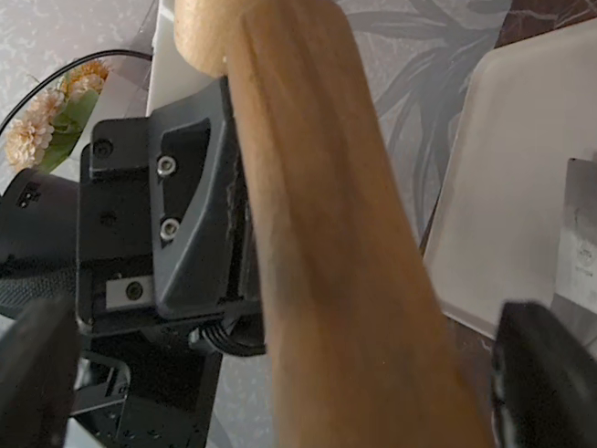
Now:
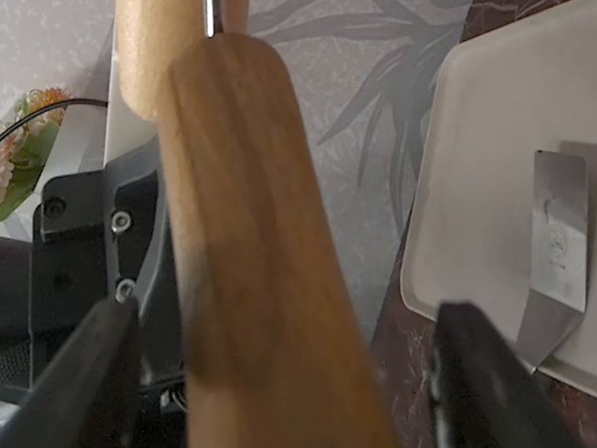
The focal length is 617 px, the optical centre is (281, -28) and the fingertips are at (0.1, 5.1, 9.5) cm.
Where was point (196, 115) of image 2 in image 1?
[271, 61]
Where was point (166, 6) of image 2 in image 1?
out of view
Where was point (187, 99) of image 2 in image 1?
[261, 47]
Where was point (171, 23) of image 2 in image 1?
out of view
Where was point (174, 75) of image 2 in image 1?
[247, 24]
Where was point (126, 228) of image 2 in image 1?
[171, 172]
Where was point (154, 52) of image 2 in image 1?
[213, 6]
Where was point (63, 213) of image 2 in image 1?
[111, 154]
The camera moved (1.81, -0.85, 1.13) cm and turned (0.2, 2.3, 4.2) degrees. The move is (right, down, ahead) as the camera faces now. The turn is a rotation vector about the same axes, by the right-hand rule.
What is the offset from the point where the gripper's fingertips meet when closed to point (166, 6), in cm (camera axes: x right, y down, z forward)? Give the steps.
Same point in image 1: out of view, so can't triangulate
Depth ≈ 16.7 cm
Right of the camera = (x - centre x) * depth / focal length = (166 - 281) * 16.7 / 617 = -3.1 cm
Down from the camera = (y - centre y) * depth / focal length = (6 - (-28)) * 16.7 / 617 = 0.9 cm
From the fingertips = (right, down, depth) - fingertips = (-3.1, 0.9, 16.7) - (0.1, 5.1, 9.5) = (-3.2, -4.2, 7.2) cm
Between the fingers? no
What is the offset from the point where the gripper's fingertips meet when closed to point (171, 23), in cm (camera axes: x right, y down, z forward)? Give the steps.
Same point in image 1: out of view, so can't triangulate
Depth ≈ 16.9 cm
Right of the camera = (x - centre x) * depth / focal length = (171 - 281) * 16.9 / 617 = -3.0 cm
Down from the camera = (y - centre y) * depth / focal length = (23 - (-28)) * 16.9 / 617 = 1.4 cm
From the fingertips = (right, down, depth) - fingertips = (-3.0, 1.4, 16.9) - (0.1, 5.1, 9.5) = (-3.1, -3.7, 7.4) cm
Between the fingers? no
